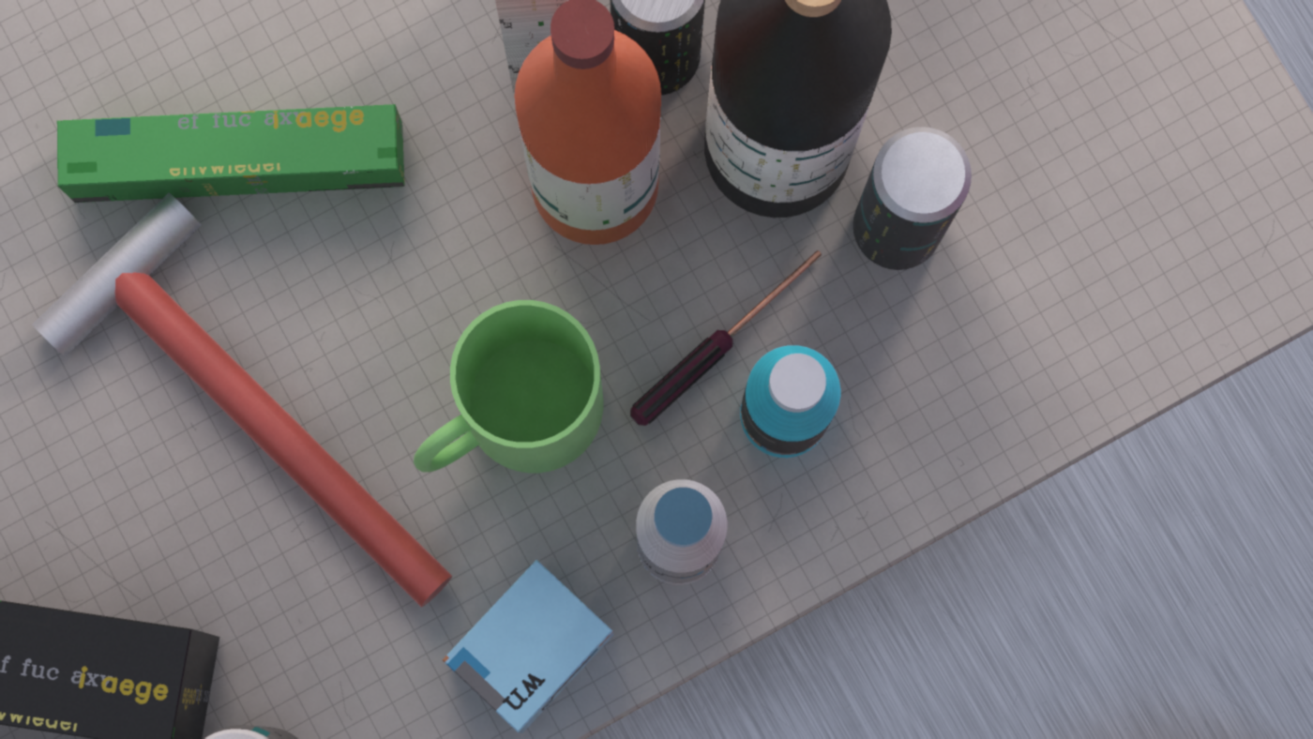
Q: Which one is less deep in the scene, the bottle @ (790, 400) or the spot at pixel (1216, 409)? Answer in a sentence.
A: Between the spot at pixel (1216, 409) and the bottle @ (790, 400), the nearer to the camera turns out to be the bottle @ (790, 400).
Q: At what distance from the camera does the box @ (231, 153) appear? (in meters) Answer in a sentence.
A: In this image, the depth of the box @ (231, 153) is roughly 1.36 metres.
Q: Does the spot at pixel (765, 650) lie farther from the camera than the spot at pixel (901, 257)? Reply YES or NO.
A: YES.
Q: Quick check: how far is the box @ (231, 153) from the bottle @ (790, 400)? (in meters) Answer in a sentence.
A: Between the box @ (231, 153) and the bottle @ (790, 400), the distance is 0.36 metres.
Q: Compute the depth of the spot at pixel (975, 737) in camera coordinates. (in meters) Answer in a sentence.
A: The z-distance from the camera to the spot at pixel (975, 737) is 2.05 metres.
Q: Find the depth of the spot at pixel (40, 654). (in meters) Answer in a sentence.
A: The spot at pixel (40, 654) lies at roughly 1.27 metres from the camera.
